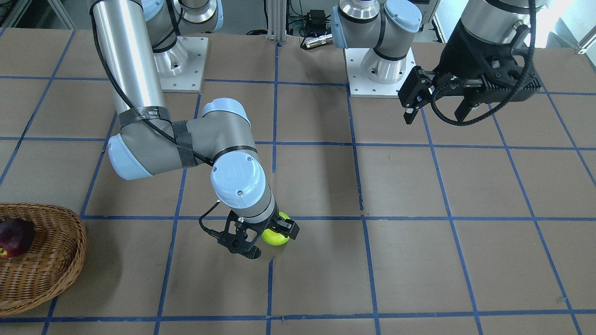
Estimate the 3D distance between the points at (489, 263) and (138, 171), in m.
0.832
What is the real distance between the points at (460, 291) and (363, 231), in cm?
26.5
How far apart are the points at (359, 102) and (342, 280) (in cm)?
57.4
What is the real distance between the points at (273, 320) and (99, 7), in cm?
68.5
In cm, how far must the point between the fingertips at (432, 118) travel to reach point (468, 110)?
5.4
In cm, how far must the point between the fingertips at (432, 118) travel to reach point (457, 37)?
15.9
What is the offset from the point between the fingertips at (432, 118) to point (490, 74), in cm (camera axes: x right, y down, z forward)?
-0.5, -2.3, -17.4
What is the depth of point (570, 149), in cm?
101.0
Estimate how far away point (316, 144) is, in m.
0.980
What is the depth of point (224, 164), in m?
0.476
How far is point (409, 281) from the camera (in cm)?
79.1
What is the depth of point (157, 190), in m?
0.875
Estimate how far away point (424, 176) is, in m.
0.941
